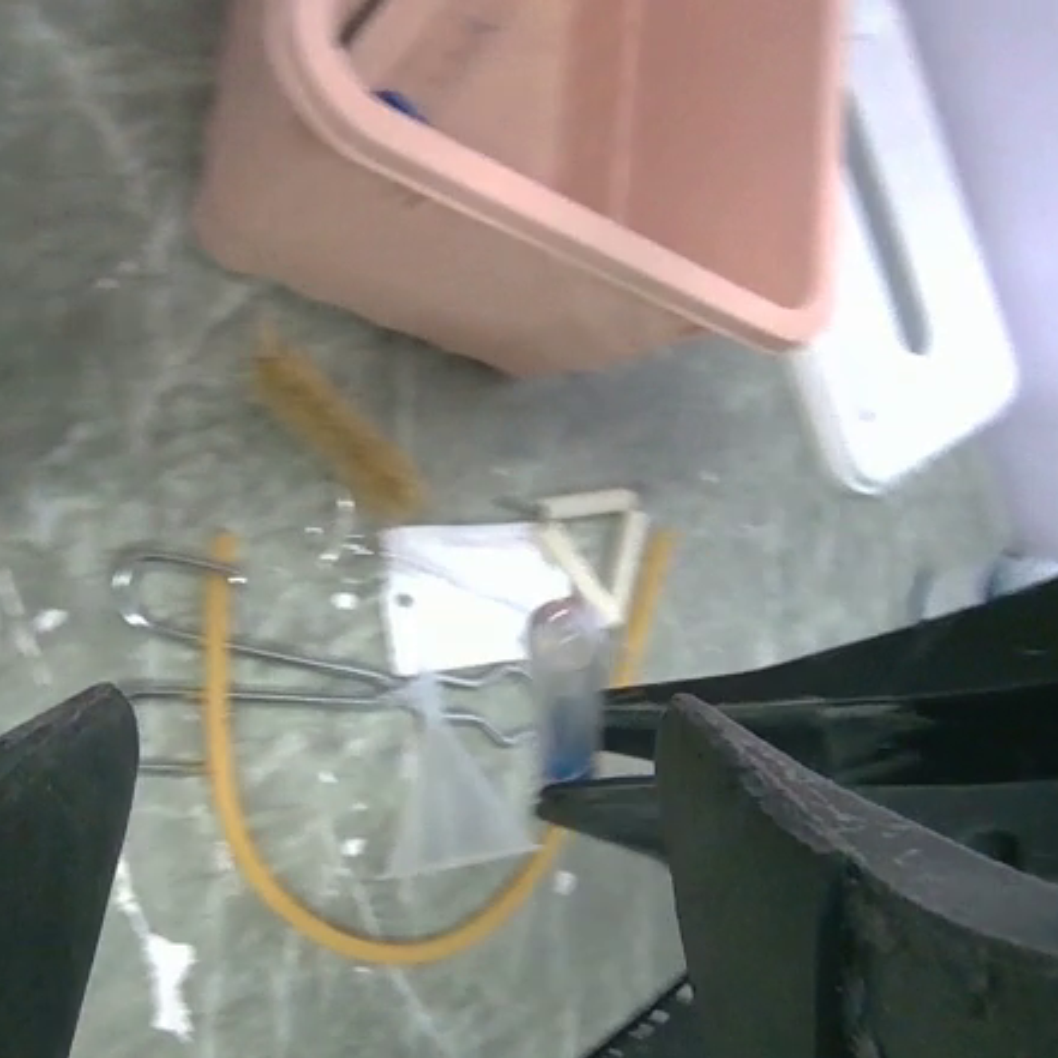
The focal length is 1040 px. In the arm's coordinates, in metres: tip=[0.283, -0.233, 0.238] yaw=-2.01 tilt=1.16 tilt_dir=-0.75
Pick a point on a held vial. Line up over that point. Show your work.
Held vial: at (562, 677)
Where the gripper would land: (13, 733)
Offset right in the picture ≈ 0.052 m
Offset up in the picture ≈ 0.008 m
Picture right, in the arm's axes = (cos(yaw), sin(yaw)) = (cos(-2.01), sin(-2.01)) = (-0.425, -0.905)
Picture up, in the arm's axes = (-sin(yaw), cos(yaw)) = (0.905, -0.425)
Move = offset right × picture right + offset up × picture up = 0.052 × (-0.425, -0.905) + 0.008 × (0.905, -0.425) = (-0.015, -0.050) m
Goal = tip + move = (0.283, -0.233) + (-0.015, -0.050) = (0.268, -0.283) m
Length of the move = √((-0.015)² + (-0.050)²) = 0.052 m
Lined up before the move (within 0.02 m)? 0.052 ≥ 0.02, so no
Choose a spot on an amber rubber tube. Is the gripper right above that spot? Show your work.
Amber rubber tube: at (229, 812)
Where the gripper would land: (13, 733)
Offset right in the picture ≈ 0.071 m
Offset up in the picture ≈ -0.025 m
Picture right, in the arm's axes = (cos(yaw), sin(yaw)) = (cos(-2.01), sin(-2.01)) = (-0.425, -0.905)
Picture up, in the arm's axes = (-sin(yaw), cos(yaw)) = (0.905, -0.425)
Move = offset right × picture right + offset up × picture up = 0.071 × (-0.425, -0.905) + (-0.025) × (0.905, -0.425) = (-0.053, -0.054) m
Goal = tip + move = (0.283, -0.233) + (-0.053, -0.054) = (0.230, -0.287) m
Length of the move = √((-0.053)² + (-0.054)²) = 0.076 m
Lined up (within 0.02 m)? 0.076 ≥ 0.02, so no
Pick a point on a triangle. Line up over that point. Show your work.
Triangle: at (600, 543)
Where the gripper would land: (13, 733)
Offset right in the picture ≈ 0.253 m
Offset up in the picture ≈ 0.094 m
Picture right, in the arm's axes = (cos(yaw), sin(yaw)) = (cos(-2.01), sin(-2.01)) = (-0.425, -0.905)
Picture up, in the arm's axes = (-sin(yaw), cos(yaw)) = (0.905, -0.425)
Move = offset right × picture right + offset up × picture up = 0.253 × (-0.425, -0.905) + 0.094 × (0.905, -0.425) = (-0.022, -0.269) m
Goal = tip + move = (0.283, -0.233) + (-0.022, -0.269) = (0.261, -0.502) m
Length of the move = √((-0.022)² + (-0.269)²) = 0.270 m
Lined up before the move (within 0.02 m)? 0.270 ≥ 0.02, so no
